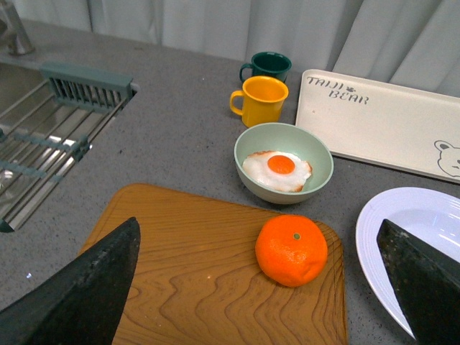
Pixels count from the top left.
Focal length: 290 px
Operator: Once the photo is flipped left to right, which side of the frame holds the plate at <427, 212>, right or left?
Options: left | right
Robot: left
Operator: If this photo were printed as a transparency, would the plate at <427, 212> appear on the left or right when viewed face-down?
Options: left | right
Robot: left
